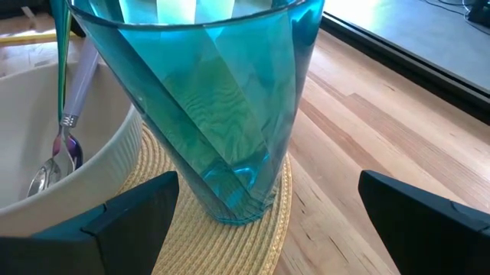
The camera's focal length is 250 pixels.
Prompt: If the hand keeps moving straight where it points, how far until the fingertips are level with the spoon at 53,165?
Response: Still 0.079 m.

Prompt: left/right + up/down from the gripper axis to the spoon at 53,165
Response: It's 0.167 m to the left and 0.032 m down in the gripper's frame.

